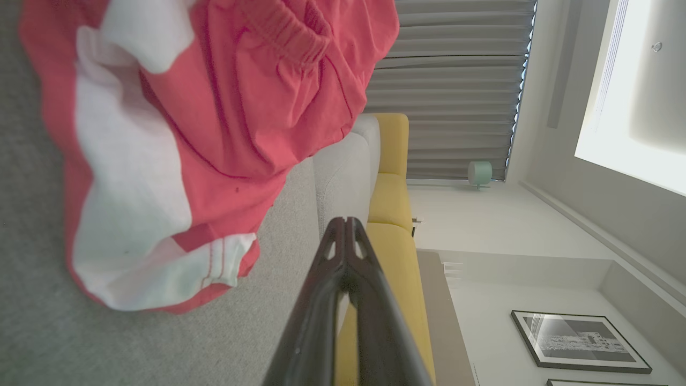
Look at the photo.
### From this vantage point, how far off is pixel column 466, row 20?
about 299.3cm

### What is the depth value of pixel column 240, row 213?
about 14.8cm

### Please report the distance between the lens and pixel column 149, row 317.
about 12.6cm

### Estimate the extra distance from the camera to pixel column 403, row 213 compared with pixel column 128, row 323.
about 182.7cm

### Pixel column 260, row 109 or pixel column 531, row 129: which one is farther away from the camera?
pixel column 531, row 129

